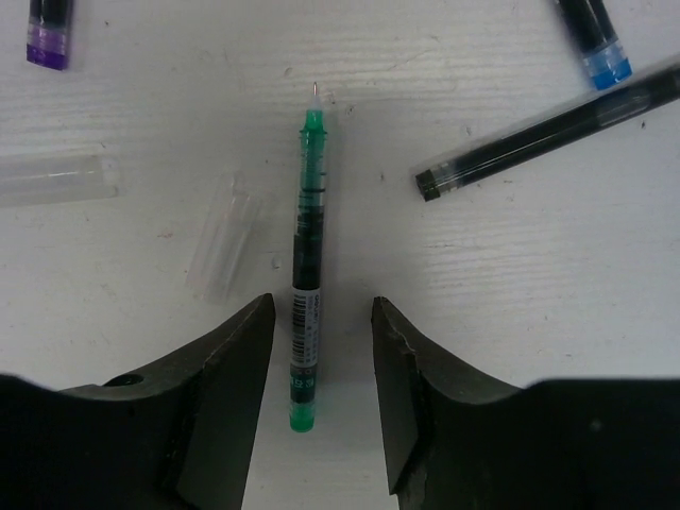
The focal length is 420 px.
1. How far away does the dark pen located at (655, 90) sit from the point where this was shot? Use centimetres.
11.9 centimetres
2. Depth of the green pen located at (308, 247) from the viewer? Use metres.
0.137 metres
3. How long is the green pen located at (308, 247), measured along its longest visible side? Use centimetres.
12.5 centimetres
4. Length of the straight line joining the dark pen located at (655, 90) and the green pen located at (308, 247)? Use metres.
0.112 metres
